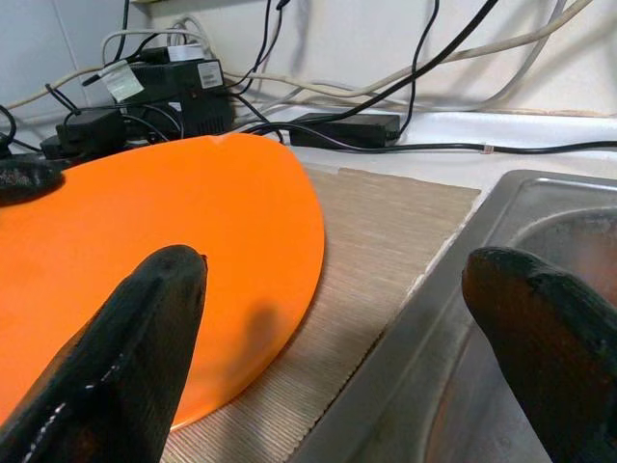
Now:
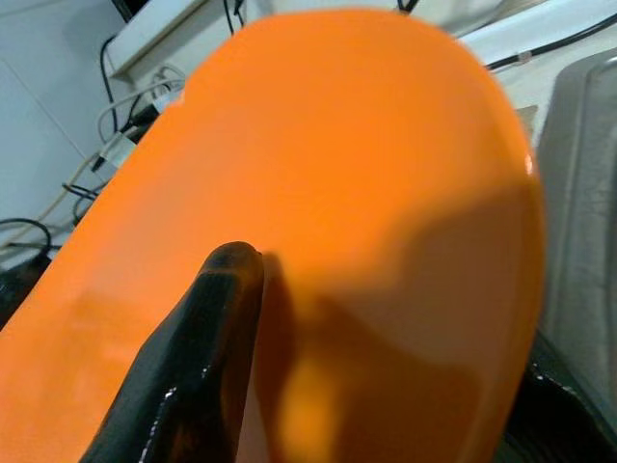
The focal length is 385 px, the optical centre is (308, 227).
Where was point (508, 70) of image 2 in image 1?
[473, 154]
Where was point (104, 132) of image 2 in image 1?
[107, 53]
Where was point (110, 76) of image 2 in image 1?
[132, 2]
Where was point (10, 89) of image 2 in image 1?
out of view
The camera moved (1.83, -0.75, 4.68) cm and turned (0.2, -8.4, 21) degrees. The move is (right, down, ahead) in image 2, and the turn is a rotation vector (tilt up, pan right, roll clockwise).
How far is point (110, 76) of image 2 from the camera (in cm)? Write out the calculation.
Match in image 1: (132, 2)
Lens distortion: small
Corrected for the turn = (132, 2) rotated by (-0.2, 8.4, -21) degrees = (133, 81)
Shift in x = 133 - 110 = 23 px
Pixels from centre = 133 - 308 = -175 px
Depth = (focal length * move right - pixels from centre * move ahead) / shift = (385 * 1.83 - (-175) * 4.68) / 23 = (704.55 - (-819)) / 23 = 1523.55 / 23 = 66.2 cm
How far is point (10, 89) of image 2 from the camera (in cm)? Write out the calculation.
Match in image 1: out of view, so can't triangulate
Depth by eye ≈ 58.1 cm
